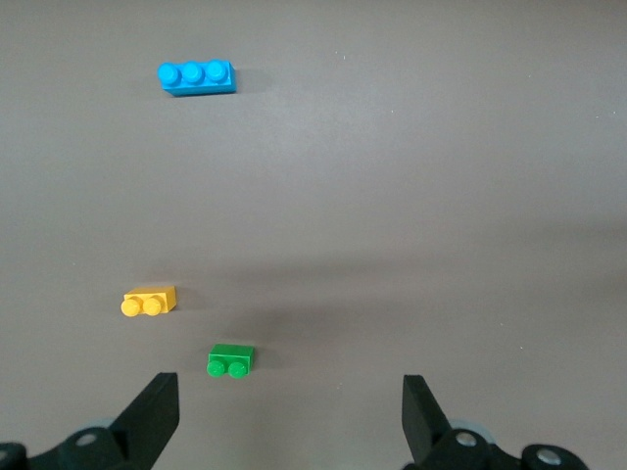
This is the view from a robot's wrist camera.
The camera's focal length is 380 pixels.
The remaining forward travel before the fingers are even with the yellow block at column 151, row 301 is thirty-eight centimetres.
For alignment with the yellow block at column 151, row 301, the direction of travel is left.
Lining my fingers up with the green block at column 227, row 357 takes a sideways move of twelve centimetres left.
The fingertips would draw level with the green block at column 227, row 357 after a forward move of forty centimetres.
